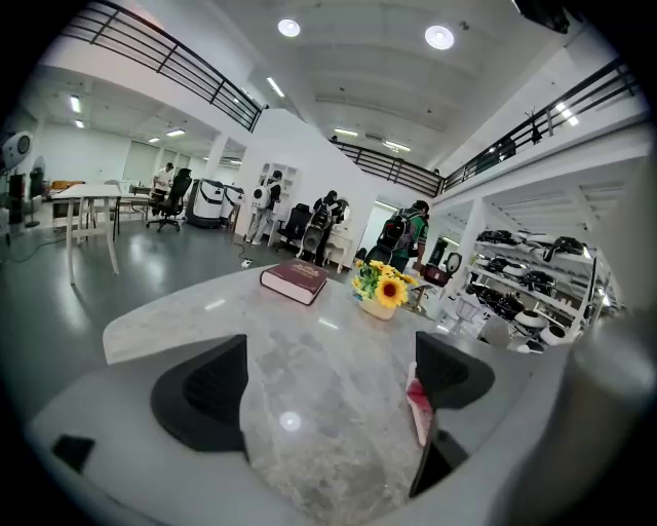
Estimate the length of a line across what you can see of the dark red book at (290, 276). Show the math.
Actual size ~ 15.8 cm
Opposite edges: (271, 267), (320, 290)
Apparent size = sqrt((320 - 271)**2 + (290 - 267)**2) = 54 px
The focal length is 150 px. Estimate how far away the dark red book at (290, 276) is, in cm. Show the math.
Depth = focal length * actual size / apparent size = 150 * 15.8 / 54 = 43.9 cm
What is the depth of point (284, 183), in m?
3.460
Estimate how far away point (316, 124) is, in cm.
560.1
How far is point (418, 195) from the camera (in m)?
4.389
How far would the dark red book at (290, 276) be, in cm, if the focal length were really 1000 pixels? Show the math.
Depth = focal length * actual size / apparent size = 1000 * 15.8 / 54 = 292.6 cm
